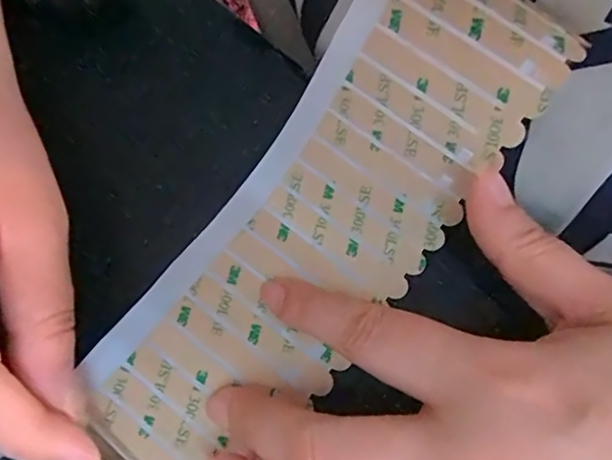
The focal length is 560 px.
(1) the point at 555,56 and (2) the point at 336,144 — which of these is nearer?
(1) the point at 555,56

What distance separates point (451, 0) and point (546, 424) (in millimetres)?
133

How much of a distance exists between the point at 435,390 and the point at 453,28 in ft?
0.382

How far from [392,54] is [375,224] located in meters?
0.058

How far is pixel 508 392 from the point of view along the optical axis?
0.132 metres

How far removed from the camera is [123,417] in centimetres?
18.3

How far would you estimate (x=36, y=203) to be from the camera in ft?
0.547

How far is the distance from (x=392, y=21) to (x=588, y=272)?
10.2 cm

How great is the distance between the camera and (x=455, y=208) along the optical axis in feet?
0.647

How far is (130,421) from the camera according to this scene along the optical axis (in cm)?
18.3

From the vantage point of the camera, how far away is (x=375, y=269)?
200 mm

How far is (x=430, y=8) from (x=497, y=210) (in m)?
0.070

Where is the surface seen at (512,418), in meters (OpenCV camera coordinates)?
(0.049, 0.045, 0.129)

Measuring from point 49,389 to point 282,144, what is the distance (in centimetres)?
11.6

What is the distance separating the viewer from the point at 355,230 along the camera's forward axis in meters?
0.204

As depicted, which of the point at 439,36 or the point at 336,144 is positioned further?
the point at 336,144

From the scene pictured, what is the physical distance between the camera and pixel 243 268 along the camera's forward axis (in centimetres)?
20.3

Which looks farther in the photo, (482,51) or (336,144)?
(336,144)

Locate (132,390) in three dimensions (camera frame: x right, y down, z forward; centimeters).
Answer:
(-6.0, 5.5, 18.7)

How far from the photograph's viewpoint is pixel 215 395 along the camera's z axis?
0.603ft

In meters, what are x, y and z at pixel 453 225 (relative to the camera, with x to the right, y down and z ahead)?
(0.052, -0.001, 0.198)
